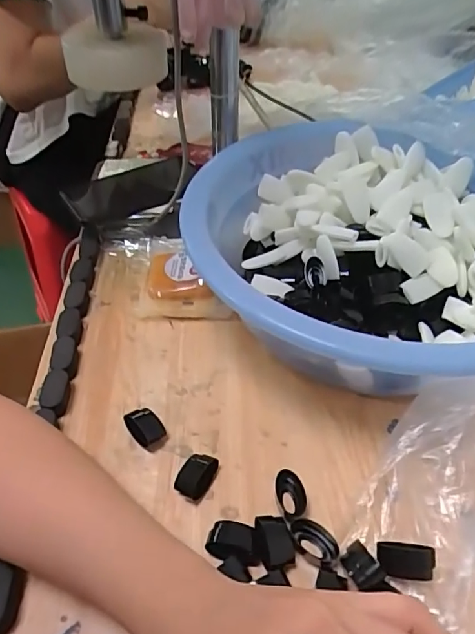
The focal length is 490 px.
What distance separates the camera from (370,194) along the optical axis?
1.664ft

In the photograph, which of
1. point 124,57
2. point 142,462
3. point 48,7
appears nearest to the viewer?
point 142,462

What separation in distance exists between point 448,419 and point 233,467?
0.16 m

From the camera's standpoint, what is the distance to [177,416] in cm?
39.2

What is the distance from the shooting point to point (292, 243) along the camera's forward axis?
0.51 metres

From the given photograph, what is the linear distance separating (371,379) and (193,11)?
321 mm

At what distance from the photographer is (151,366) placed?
43.4 centimetres

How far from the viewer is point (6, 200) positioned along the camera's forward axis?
1.52m

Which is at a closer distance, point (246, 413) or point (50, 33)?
point (246, 413)

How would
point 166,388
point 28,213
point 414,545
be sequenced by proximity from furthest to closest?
point 28,213
point 166,388
point 414,545

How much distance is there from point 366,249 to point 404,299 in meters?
0.06

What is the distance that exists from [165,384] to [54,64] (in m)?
0.46

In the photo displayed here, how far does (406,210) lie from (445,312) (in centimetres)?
12.0

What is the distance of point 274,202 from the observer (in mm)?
517

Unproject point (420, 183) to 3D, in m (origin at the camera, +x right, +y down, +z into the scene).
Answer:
(0.188, -0.138, 0.501)

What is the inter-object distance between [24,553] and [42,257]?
903mm

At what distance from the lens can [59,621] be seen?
29.1 centimetres

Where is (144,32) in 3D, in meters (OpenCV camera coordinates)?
(-0.091, -0.280, 0.480)

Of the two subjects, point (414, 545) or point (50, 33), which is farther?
point (50, 33)

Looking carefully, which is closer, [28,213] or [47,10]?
[47,10]

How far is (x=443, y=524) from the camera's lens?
0.32 meters

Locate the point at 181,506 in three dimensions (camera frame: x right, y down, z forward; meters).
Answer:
(-0.040, 0.133, 0.340)

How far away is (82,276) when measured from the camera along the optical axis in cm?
49.6
